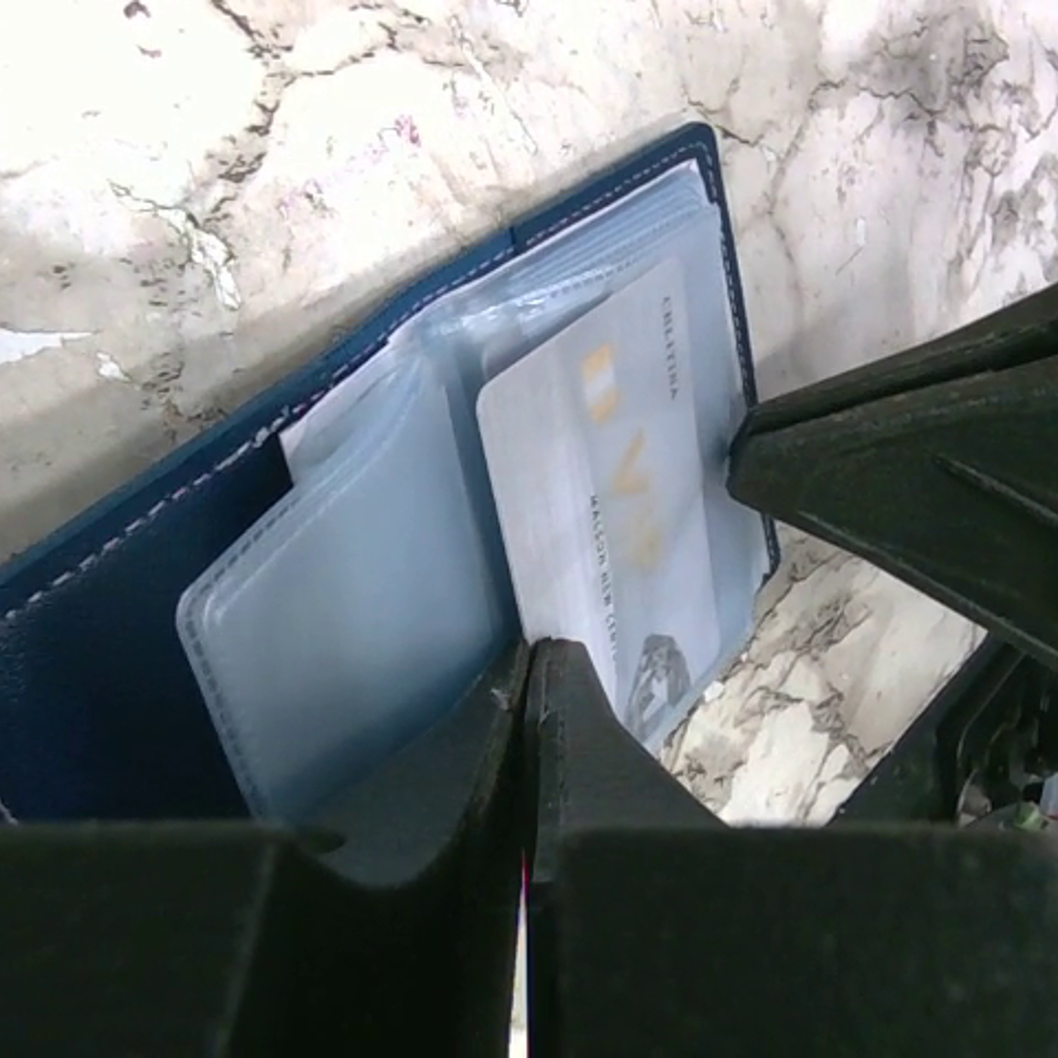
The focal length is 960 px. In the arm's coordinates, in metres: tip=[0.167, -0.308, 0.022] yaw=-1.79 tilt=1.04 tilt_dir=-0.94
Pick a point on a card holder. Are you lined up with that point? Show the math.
Card holder: at (342, 622)
Where the gripper would land if lowered straight down: (467, 641)
Gap right in the image: about -0.032 m
Gap up in the image: about 0.012 m
Image right, in the arm's axes = (cos(yaw), sin(yaw)) = (cos(-1.79), sin(-1.79)) = (-0.217, -0.976)
Image up, in the arm's axes = (-sin(yaw), cos(yaw)) = (0.976, -0.217)
Move = gap right * image right + gap up * image up = -0.032 * (-0.217, -0.976) + 0.012 * (0.976, -0.217) = (0.019, 0.029) m
Goal = tip + move = (0.167, -0.308) + (0.019, 0.029) = (0.186, -0.279) m
Length of the move = sqrt(0.019^2 + 0.029^2) = 0.035 m
Lined up (within 0.02 m)? 0.035 >= 0.02, so no
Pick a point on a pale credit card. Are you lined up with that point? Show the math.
Pale credit card: at (589, 408)
Where the gripper would land if lowered straight down: (467, 641)
Gap right in the image: about 0.017 m
Gap up in the image: about 0.039 m
Image right, in the arm's axes = (cos(yaw), sin(yaw)) = (cos(-1.79), sin(-1.79)) = (-0.217, -0.976)
Image up, in the arm's axes = (-sin(yaw), cos(yaw)) = (0.976, -0.217)
Move = gap right * image right + gap up * image up = 0.017 * (-0.217, -0.976) + 0.039 * (0.976, -0.217) = (0.034, -0.025) m
Goal = tip + move = (0.167, -0.308) + (0.034, -0.025) = (0.201, -0.333) m
Length of the move = sqrt(0.034^2 + (-0.025)^2) = 0.042 m
Lined up (within 0.02 m)? 0.042 >= 0.02, so no
